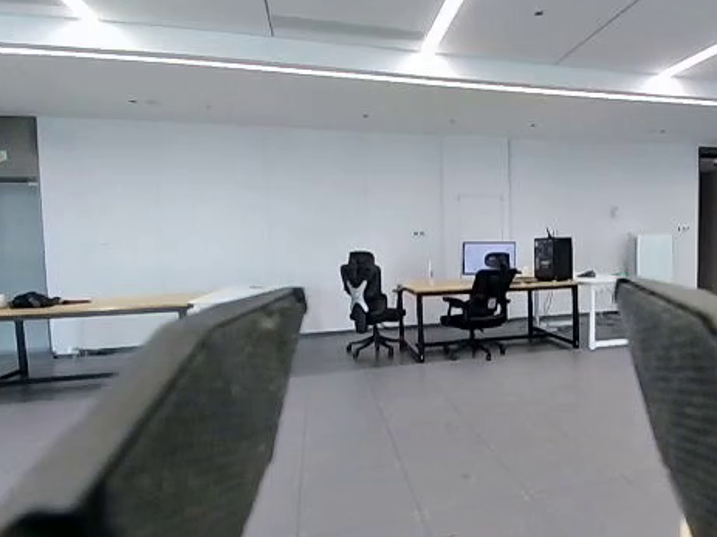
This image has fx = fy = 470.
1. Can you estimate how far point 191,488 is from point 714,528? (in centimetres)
around 7.3 centimeters
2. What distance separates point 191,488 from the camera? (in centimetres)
around 6.6 centimeters
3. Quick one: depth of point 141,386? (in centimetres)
around 6.5 centimeters
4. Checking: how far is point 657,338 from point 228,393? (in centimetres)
around 7.0 centimeters
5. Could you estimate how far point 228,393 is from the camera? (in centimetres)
around 7.4 centimeters
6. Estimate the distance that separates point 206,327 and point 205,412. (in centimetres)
around 1.2 centimeters
